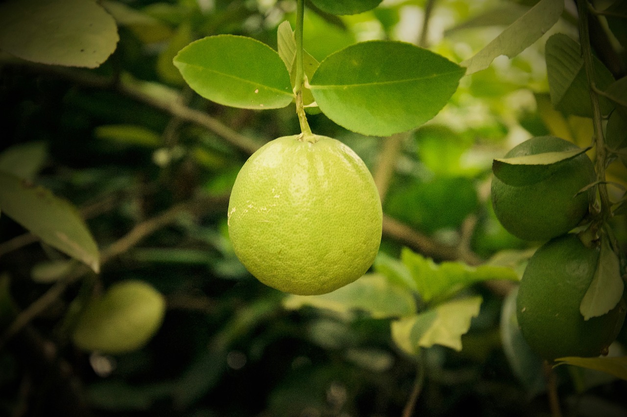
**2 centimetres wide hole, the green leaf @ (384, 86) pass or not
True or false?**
false

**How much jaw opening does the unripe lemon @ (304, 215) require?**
6.5 centimetres

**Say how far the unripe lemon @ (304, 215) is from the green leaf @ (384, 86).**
6.4 centimetres

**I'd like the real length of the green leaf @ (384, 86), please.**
6.2 centimetres

